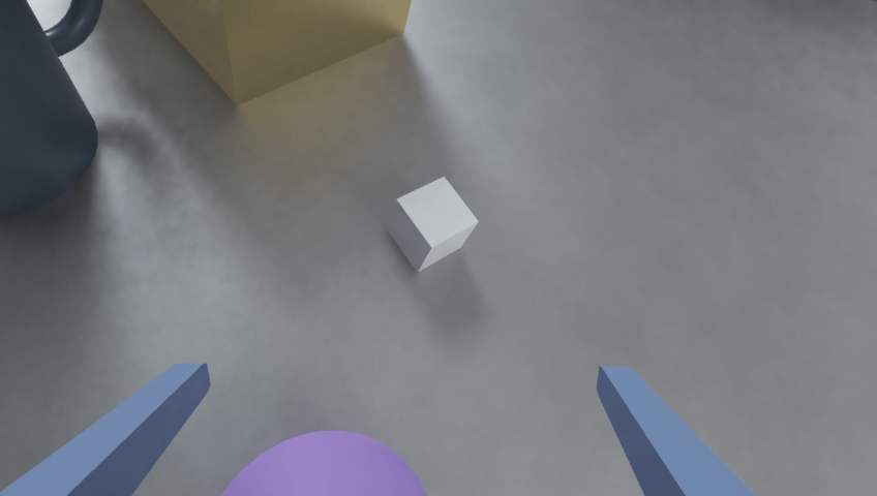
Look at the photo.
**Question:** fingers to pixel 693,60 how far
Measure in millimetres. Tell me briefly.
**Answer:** roughly 363 mm

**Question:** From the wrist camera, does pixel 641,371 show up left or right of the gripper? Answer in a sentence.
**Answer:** Pretty sure it's right.

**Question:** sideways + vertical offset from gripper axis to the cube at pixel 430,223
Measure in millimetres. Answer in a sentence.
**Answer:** 3 mm to the right and 10 mm up should do it.

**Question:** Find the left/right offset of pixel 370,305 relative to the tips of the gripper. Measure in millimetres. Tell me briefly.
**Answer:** Looks like 23 mm to the left.

